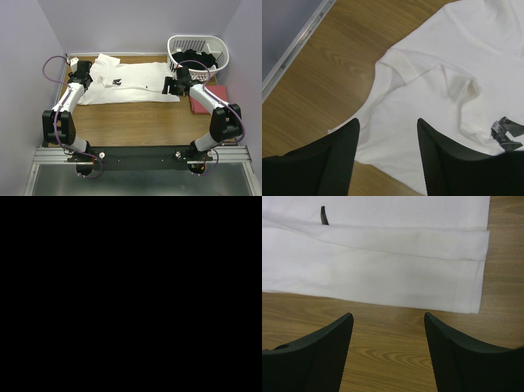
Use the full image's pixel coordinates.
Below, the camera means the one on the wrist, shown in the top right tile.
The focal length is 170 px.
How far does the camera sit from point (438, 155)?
79 millimetres

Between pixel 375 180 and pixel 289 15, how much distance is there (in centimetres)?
32.8

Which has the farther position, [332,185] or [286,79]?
[286,79]

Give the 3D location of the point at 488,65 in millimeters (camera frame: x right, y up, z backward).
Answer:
(168, 57, -292)

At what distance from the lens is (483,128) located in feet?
0.944

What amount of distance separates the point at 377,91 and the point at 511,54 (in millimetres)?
245

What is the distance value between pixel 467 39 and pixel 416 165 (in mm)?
237

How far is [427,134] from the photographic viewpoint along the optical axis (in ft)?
0.345

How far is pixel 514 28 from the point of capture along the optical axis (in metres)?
0.292

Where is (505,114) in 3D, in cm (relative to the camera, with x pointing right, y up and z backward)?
(19.9, -2.9, -29.0)

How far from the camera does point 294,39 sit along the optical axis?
1.052 ft

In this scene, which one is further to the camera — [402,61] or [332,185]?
[402,61]

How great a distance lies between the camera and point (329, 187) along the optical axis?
0.270ft

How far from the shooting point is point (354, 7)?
298mm

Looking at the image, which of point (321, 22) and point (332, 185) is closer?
point (332, 185)

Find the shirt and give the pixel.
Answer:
(427,95)

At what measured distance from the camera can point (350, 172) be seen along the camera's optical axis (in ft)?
0.390

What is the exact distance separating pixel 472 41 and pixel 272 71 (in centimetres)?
36.9
